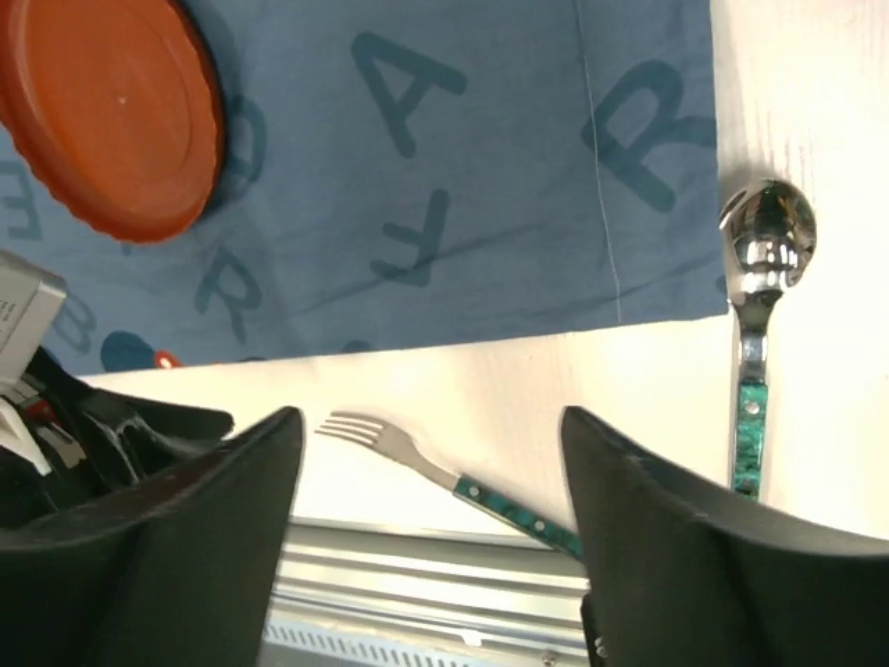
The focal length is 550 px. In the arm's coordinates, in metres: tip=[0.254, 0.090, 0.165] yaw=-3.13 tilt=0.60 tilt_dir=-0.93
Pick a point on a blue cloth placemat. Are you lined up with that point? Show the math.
Blue cloth placemat: at (418, 195)
Going straight down, the gripper lands at: (544, 272)
Offset right in the picture ≈ -0.070 m
Offset up in the picture ≈ 0.034 m
Picture right, in the arm's axes = (cos(yaw), sin(yaw)) = (cos(-3.13), sin(-3.13)) = (-1.000, -0.012)
Picture up, in the arm's axes = (-sin(yaw), cos(yaw)) = (0.012, -1.000)
Move = offset right × picture right + offset up × picture up = -0.070 × (-1.000, -0.012) + 0.034 × (0.012, -1.000) = (0.070, -0.033) m
Goal = tip + move = (0.254, 0.090) + (0.070, -0.033) = (0.324, 0.057) m
Distance to move = √(0.070² + (-0.033)²) = 0.077 m
Lined up (within 0.02 m)? 0.077 ≥ 0.02, so no
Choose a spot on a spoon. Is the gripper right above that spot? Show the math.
Spoon: at (767, 223)
Going straight down, the gripper lands at: (544, 272)
Offset right in the picture ≈ 0.091 m
Offset up in the picture ≈ 0.037 m
Picture right, in the arm's axes = (cos(yaw), sin(yaw)) = (cos(-3.13), sin(-3.13)) = (-1.000, -0.012)
Picture up, in the arm's axes = (-sin(yaw), cos(yaw)) = (0.012, -1.000)
Move = offset right × picture right + offset up × picture up = 0.091 × (-1.000, -0.012) + 0.037 × (0.012, -1.000) = (-0.091, -0.038) m
Goal = tip + move = (0.254, 0.090) + (-0.091, -0.038) = (0.163, 0.052) m
Distance to move = √((-0.091)² + (-0.038)²) = 0.099 m
Lined up (within 0.02 m)? 0.099 ≥ 0.02, so no
